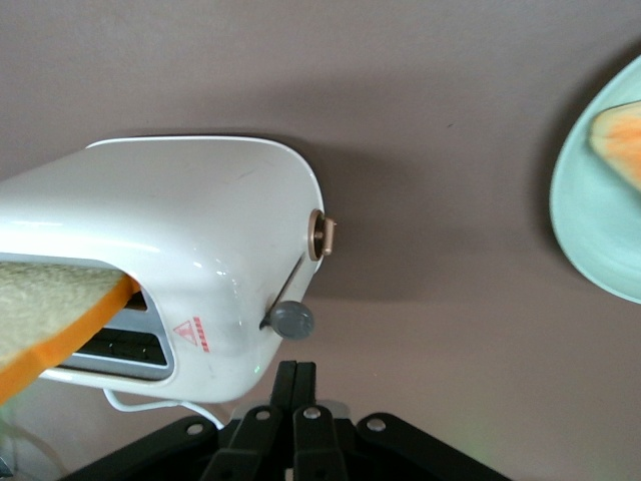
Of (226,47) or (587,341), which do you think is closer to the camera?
(226,47)

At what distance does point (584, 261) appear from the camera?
0.28 metres

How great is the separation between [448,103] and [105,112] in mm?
286

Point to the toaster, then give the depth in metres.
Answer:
(191, 252), 0.185 metres

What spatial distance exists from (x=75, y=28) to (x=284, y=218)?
240 millimetres

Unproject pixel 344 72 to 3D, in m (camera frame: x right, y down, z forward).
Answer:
(0.014, -0.121, 0.275)

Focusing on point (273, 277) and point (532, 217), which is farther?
point (532, 217)

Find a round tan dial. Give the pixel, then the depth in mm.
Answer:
[322,236], 295 mm

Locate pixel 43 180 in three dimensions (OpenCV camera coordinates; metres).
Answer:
(-0.181, -0.039, 0.245)

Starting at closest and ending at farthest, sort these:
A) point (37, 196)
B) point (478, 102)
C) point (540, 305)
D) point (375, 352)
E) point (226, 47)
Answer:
point (37, 196)
point (478, 102)
point (226, 47)
point (540, 305)
point (375, 352)

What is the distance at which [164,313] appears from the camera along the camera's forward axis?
0.654ft

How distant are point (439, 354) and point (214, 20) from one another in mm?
348

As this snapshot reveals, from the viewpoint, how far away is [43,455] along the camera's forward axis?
699mm

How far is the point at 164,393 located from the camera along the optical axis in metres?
0.24

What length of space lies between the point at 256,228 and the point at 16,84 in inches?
11.74

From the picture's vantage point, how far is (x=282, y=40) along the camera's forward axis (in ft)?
0.90

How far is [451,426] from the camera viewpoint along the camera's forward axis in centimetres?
42.3

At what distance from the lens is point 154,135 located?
33.3 centimetres

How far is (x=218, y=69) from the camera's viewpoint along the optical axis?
11.58 inches
